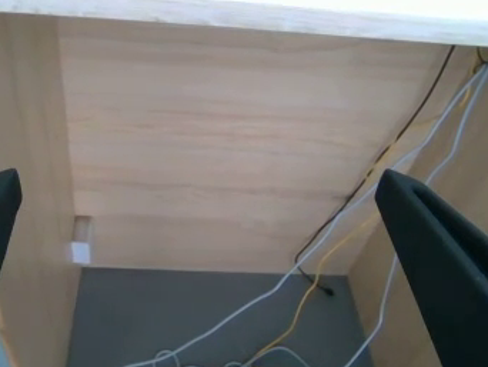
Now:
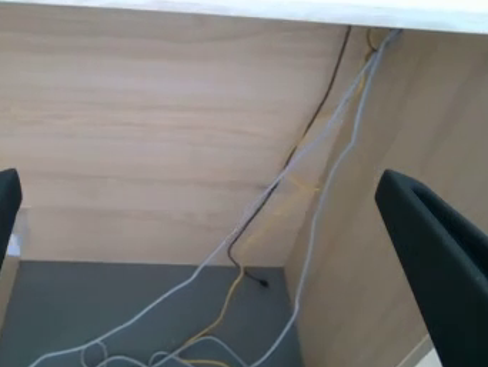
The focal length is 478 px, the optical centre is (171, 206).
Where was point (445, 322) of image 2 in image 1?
on the gripper
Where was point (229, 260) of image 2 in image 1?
[296, 269]
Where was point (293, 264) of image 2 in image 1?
[358, 273]
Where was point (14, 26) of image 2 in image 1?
[113, 35]
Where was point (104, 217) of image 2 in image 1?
[175, 226]
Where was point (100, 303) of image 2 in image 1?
[167, 312]
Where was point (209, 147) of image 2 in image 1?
[292, 157]
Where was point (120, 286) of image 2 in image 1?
[186, 295]
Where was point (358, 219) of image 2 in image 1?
hidden
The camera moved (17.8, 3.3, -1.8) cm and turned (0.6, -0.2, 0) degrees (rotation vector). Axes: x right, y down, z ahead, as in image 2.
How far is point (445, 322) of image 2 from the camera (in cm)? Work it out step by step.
Same point in image 1: it moves with the camera, so can't triangulate
Estimated depth: about 11.6 cm
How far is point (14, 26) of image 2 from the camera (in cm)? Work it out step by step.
Same point in image 1: (113, 35)
Lens distortion: small
With the camera's turn undone = (113, 35) rotated by (-0.6, 0.2, 0) degrees = (115, 41)
Shift in x = 115 - 14 = 101 px
Pixels from centre = 115 - 171 = -56 px
Depth = (focal length * move right - pixels from centre * move ahead) / shift = (478 * 17.8 - (-56) * (-1.8)) / 101 = (8508.4 - 100.8) / 101 = 8407.6 / 101 = 83.2 cm
